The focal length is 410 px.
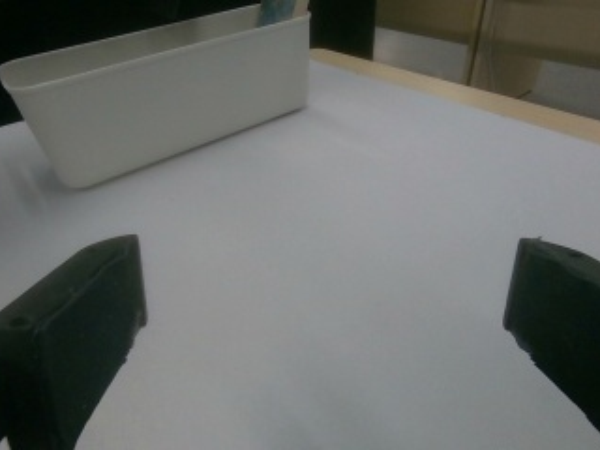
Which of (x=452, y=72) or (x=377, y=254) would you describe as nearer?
(x=377, y=254)

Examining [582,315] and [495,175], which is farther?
[495,175]

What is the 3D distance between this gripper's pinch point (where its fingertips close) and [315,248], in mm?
164

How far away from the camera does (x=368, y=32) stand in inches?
55.91

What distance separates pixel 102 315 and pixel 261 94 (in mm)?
362

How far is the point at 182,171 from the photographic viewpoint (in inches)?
14.36

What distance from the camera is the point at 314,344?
0.22 m

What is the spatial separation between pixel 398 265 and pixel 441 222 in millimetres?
55

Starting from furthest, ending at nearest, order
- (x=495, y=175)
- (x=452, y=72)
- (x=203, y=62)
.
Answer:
(x=452, y=72), (x=203, y=62), (x=495, y=175)

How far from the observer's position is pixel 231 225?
300mm

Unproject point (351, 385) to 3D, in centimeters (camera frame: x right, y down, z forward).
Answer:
(2.5, 7.8, 19.9)

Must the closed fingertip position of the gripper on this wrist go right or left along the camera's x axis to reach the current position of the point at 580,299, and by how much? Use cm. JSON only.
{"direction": "right", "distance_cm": 4.6}

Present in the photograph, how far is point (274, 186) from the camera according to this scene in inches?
13.24

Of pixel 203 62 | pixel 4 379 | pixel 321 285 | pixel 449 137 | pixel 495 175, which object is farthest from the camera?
pixel 449 137

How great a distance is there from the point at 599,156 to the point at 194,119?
0.35 metres

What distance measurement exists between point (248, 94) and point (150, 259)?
19.8 cm

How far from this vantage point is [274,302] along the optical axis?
0.24 metres

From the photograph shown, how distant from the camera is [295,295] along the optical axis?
0.24 metres

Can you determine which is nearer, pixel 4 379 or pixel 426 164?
pixel 4 379

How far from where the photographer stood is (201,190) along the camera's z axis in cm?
33.9

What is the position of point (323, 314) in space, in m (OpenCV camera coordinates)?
(0.013, 0.051, 0.233)

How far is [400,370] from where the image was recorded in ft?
0.67

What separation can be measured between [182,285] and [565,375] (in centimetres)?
21.7

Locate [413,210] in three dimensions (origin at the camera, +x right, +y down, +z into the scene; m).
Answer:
(0.082, -0.010, 0.300)

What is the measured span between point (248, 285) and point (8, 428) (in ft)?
0.64

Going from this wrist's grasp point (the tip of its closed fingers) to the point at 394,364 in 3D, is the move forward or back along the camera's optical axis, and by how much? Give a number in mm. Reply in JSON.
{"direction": "forward", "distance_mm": 93}

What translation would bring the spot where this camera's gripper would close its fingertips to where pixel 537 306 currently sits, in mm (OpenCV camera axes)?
(44, 10, -27)
